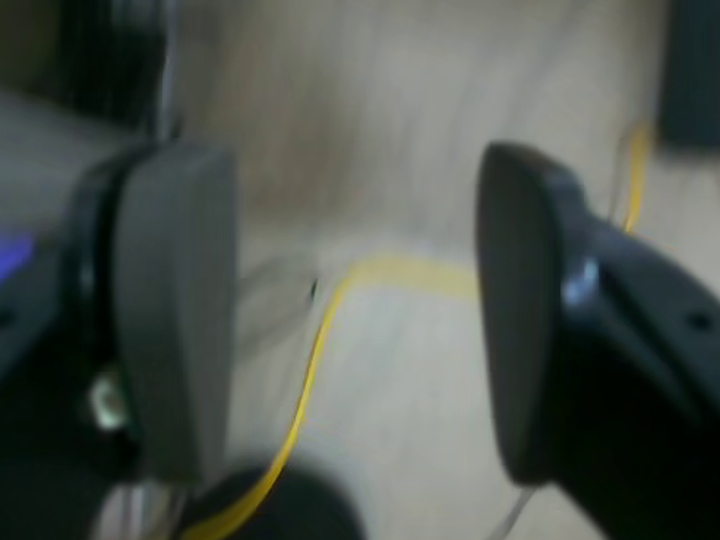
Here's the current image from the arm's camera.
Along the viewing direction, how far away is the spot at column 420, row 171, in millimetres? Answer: 903 mm
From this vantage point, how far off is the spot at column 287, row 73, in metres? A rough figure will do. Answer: 0.87 m
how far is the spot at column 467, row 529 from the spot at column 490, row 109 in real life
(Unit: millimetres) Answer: 491 mm
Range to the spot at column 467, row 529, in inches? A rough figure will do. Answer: 38 in
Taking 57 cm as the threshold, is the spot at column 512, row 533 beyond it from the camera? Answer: yes
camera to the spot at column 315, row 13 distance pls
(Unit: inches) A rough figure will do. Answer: 34 in
